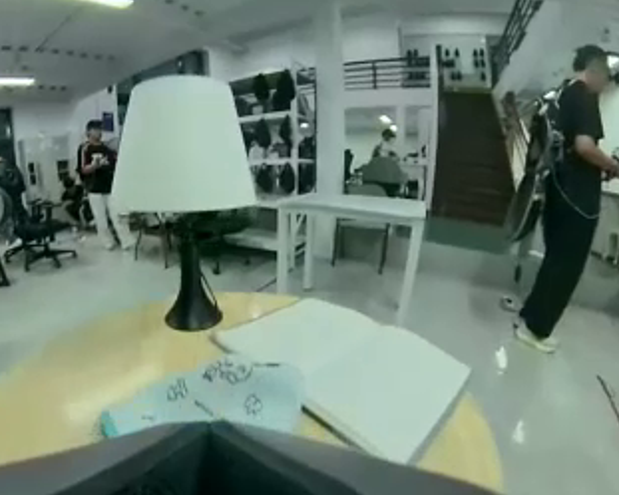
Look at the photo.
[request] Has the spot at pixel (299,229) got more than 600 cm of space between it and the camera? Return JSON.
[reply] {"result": false}
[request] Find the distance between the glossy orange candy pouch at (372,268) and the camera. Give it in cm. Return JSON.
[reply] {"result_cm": null}
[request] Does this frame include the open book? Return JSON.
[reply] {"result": true}
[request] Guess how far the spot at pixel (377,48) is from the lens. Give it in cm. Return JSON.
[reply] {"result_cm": 426}
